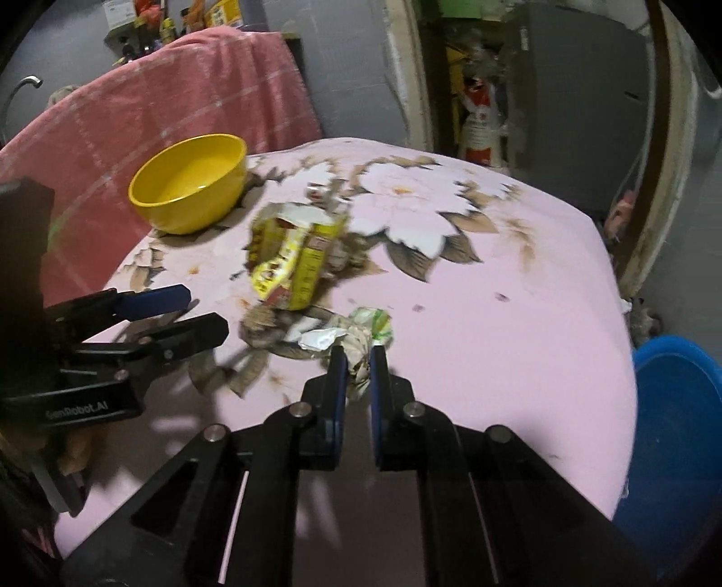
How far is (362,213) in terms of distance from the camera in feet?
0.68

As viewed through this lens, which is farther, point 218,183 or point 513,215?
point 218,183

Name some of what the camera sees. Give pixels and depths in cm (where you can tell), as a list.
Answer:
- table (519, 316): 13.3 cm
- blue bin (668, 407)

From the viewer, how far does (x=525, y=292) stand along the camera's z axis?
0.461 feet

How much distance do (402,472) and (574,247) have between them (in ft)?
0.63

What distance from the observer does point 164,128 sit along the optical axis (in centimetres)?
25.7

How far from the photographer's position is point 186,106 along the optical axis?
273 millimetres

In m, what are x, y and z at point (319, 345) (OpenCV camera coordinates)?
(-0.018, 0.028, 0.131)

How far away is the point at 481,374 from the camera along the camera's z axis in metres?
0.12

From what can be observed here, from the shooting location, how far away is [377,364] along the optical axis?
0.10 m

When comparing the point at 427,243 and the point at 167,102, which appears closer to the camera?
the point at 427,243

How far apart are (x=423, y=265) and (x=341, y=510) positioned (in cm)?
14.5

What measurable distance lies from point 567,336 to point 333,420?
13.2 centimetres

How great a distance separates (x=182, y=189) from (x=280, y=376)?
0.932 feet

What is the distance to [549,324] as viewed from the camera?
126 millimetres

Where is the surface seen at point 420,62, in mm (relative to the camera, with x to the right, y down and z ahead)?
(142, -492, 448)

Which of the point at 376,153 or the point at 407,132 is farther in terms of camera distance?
the point at 407,132

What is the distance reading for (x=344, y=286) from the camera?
18.0cm
